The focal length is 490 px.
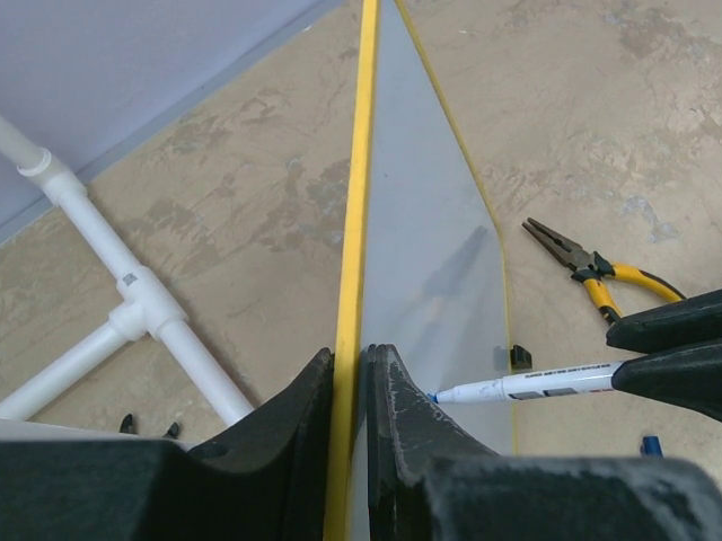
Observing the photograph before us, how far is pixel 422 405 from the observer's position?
0.09m

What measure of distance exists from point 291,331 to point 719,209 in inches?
16.42

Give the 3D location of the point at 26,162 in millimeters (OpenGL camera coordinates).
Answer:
(-315, 102, -469)

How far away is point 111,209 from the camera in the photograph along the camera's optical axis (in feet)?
1.66

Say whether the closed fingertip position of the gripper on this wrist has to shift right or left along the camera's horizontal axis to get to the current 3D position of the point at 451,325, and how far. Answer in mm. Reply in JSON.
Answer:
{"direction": "right", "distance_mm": 44}

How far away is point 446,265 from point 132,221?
38.0 centimetres

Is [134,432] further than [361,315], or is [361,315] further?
[134,432]

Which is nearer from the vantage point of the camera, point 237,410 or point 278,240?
point 237,410

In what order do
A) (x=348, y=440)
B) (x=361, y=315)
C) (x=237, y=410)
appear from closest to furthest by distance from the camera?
(x=348, y=440)
(x=361, y=315)
(x=237, y=410)

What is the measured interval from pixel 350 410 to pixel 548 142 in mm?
445

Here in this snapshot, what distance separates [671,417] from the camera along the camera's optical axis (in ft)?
1.22

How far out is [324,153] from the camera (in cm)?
50.9

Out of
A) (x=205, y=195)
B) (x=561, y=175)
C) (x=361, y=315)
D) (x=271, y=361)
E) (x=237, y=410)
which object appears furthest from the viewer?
(x=205, y=195)

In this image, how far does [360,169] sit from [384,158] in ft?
0.07

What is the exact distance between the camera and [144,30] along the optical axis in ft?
1.65

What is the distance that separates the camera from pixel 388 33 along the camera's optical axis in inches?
7.97

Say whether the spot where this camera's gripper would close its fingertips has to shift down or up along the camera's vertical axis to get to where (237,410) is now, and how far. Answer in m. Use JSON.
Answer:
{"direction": "down", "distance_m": 0.086}

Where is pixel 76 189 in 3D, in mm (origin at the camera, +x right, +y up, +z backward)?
(-282, 80, -492)

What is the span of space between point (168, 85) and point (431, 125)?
1.394 ft

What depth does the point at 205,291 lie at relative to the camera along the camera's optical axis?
1.506 ft

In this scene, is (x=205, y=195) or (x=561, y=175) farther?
(x=205, y=195)

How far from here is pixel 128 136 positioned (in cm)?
56.0

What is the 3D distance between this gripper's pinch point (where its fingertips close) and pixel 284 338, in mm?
294

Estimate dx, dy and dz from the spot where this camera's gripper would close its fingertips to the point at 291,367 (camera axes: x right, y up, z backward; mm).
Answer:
(-59, -59, -273)

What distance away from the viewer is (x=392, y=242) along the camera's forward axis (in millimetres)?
173

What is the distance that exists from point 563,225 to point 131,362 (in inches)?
16.30

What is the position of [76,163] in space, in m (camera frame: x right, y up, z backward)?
(-0.309, 0.116, -0.539)
